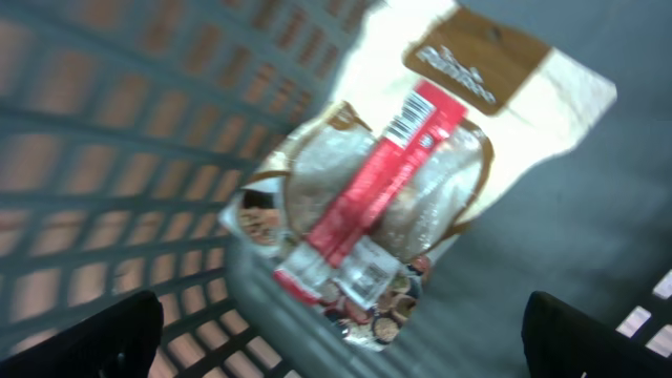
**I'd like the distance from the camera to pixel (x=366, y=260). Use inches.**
I'd estimate 8.5in.

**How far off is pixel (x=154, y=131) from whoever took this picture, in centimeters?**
Around 16.8cm.

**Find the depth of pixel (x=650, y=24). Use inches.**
The camera is 7.7in from pixel (x=650, y=24).

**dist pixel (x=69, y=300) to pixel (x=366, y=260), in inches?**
Best guess: 6.6in.

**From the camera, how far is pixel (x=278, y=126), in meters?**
0.236m from the camera.

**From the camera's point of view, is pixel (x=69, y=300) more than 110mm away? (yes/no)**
yes

